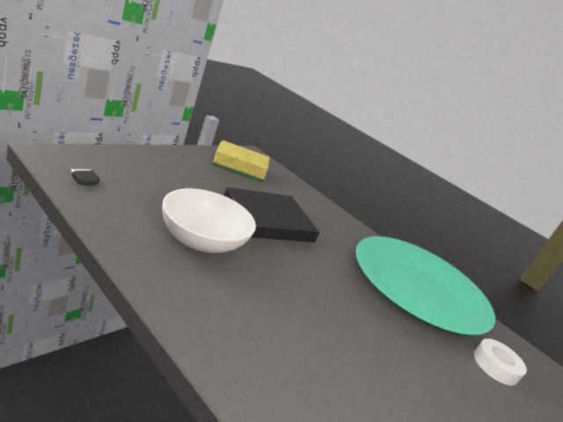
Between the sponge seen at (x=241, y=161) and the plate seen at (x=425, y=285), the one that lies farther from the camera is the sponge.
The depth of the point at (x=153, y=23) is 96.0 centimetres.
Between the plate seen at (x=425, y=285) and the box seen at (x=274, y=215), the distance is 26.7 centimetres.
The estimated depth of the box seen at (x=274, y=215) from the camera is 68.9 centimetres.
